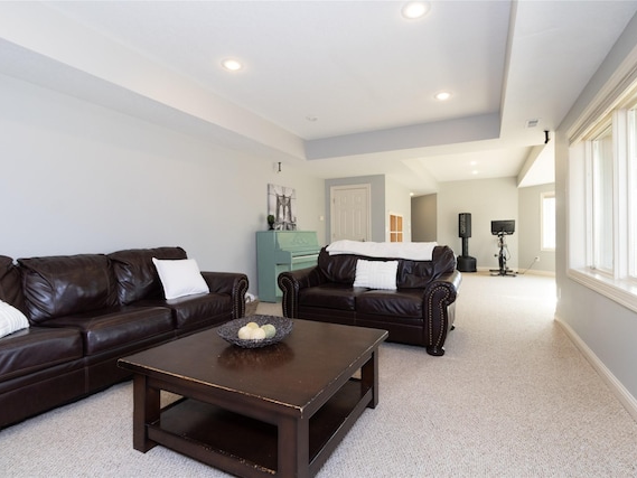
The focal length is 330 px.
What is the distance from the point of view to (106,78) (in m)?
2.62

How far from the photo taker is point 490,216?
880 centimetres

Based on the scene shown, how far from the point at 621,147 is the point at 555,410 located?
185 cm

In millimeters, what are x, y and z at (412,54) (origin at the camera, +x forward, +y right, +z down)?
(2748, 783, -1532)

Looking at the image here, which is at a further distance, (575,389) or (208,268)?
(208,268)

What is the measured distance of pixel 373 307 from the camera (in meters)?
3.01

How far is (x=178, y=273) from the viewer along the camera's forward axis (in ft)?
10.1

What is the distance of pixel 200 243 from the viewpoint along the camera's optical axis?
4.26 metres

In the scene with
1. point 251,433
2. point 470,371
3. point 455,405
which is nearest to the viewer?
point 251,433

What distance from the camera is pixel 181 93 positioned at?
127 inches

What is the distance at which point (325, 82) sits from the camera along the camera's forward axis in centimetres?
327

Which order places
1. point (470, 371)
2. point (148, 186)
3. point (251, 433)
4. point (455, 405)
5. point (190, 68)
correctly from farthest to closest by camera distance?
1. point (148, 186)
2. point (190, 68)
3. point (470, 371)
4. point (455, 405)
5. point (251, 433)

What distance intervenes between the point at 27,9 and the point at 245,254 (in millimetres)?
3358

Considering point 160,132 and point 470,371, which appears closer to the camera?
point 470,371

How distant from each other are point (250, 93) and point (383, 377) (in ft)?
9.95

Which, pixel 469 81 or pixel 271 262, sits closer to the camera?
pixel 469 81

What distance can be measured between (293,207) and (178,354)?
4.53m

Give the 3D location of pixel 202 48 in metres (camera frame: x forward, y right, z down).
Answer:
(2.70, -0.93, -1.53)

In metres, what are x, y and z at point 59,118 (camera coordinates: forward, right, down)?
(2.91, -2.20, -1.03)

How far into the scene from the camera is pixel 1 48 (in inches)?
86.7

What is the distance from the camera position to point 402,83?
3274mm

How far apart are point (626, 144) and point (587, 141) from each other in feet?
2.96

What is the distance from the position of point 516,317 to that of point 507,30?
3083mm
